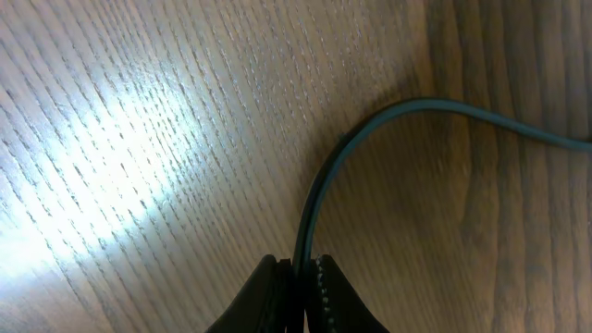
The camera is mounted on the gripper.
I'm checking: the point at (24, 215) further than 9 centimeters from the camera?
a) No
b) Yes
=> b)
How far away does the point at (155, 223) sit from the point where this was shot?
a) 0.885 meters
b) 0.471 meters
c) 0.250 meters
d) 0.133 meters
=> d)
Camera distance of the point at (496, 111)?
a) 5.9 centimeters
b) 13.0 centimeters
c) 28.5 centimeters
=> b)
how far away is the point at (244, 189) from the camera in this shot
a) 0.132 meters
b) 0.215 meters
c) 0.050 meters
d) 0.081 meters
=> a)
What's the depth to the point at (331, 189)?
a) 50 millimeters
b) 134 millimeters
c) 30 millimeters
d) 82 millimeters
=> b)
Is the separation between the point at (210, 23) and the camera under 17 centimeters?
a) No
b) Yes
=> b)
